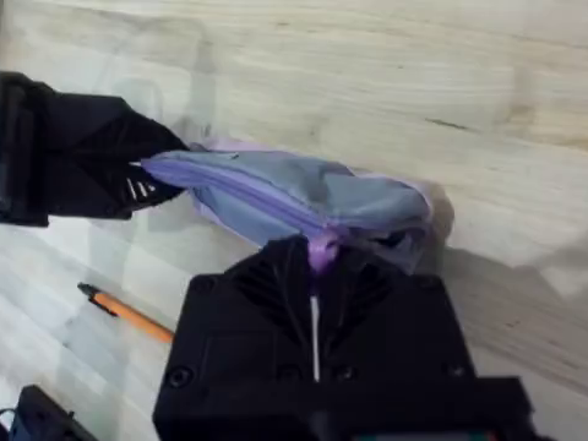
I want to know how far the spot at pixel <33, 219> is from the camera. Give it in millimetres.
319 mm.

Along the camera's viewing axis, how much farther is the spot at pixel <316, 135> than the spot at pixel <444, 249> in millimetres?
61 mm.

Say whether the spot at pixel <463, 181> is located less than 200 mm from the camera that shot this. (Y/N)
N.

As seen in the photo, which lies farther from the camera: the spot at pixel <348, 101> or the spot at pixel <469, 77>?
The spot at pixel <348, 101>.

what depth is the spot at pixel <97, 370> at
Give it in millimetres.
466 mm.

